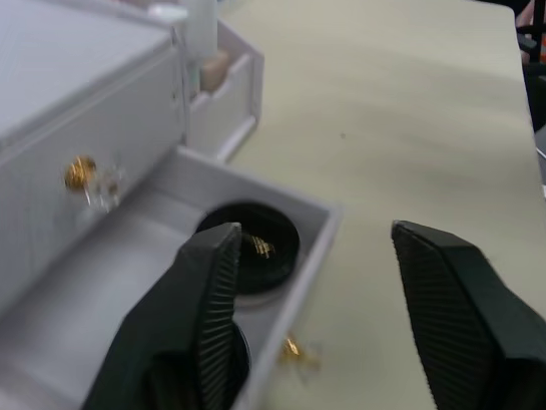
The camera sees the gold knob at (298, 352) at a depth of nineteen centimetres.
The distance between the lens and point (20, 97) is fourteen centimetres.
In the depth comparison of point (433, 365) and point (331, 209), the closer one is point (433, 365).
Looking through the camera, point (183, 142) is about twenty-two centimetres away.
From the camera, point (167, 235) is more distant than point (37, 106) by nine centimetres.
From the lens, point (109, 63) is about sixteen centimetres away.
